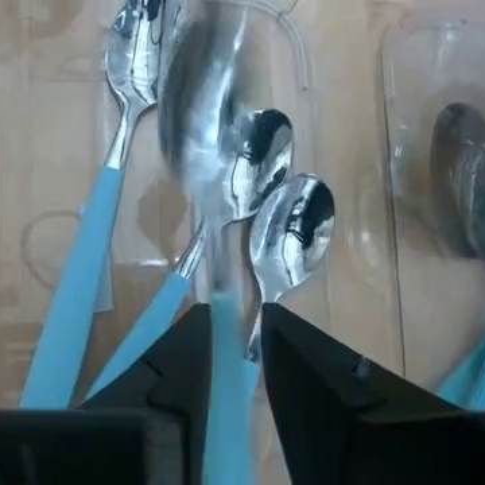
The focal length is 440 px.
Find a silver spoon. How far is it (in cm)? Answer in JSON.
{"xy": [138, 28], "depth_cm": 15.3}
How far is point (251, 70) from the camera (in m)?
0.17
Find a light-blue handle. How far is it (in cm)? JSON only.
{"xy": [59, 352], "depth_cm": 14.3}
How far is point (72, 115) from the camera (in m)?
0.16
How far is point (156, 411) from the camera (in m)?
0.06
